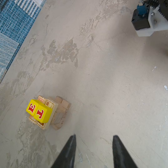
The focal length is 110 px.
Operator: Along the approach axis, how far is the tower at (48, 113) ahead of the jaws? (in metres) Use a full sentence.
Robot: Measured along the approach axis, the fingertips are short of the tower at (48, 113) by 0.118 m.
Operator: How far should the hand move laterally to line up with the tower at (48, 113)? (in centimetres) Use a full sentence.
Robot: The lateral shift required before the jaws line up with the tower at (48, 113) is 10.3 cm left.
